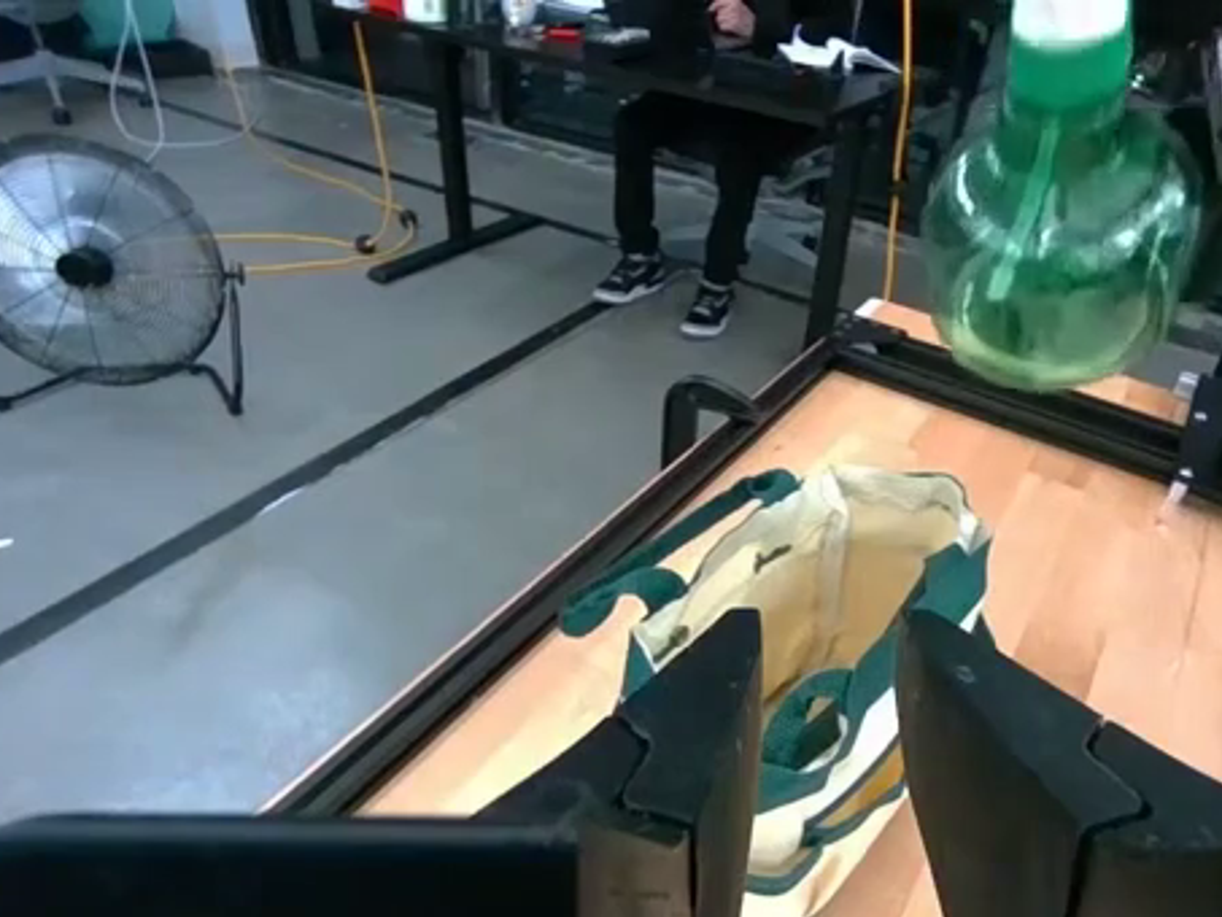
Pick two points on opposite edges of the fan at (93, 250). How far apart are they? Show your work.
Actual size ~ 53.7 cm
Endpoints: (93, 144), (93, 381)
Size in pixels = 381 - 144 = 237 px
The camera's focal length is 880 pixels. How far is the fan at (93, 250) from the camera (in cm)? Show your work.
Distance from the camera = focal length * actual size / size in pixels = 880 * 53.7 / 237 = 199.4 cm
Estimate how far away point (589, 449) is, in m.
2.191
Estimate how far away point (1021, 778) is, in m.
0.068
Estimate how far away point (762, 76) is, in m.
2.148
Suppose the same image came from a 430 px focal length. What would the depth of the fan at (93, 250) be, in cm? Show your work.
Distance from the camera = focal length * actual size / size in pixels = 430 * 53.7 / 237 = 97.4 cm
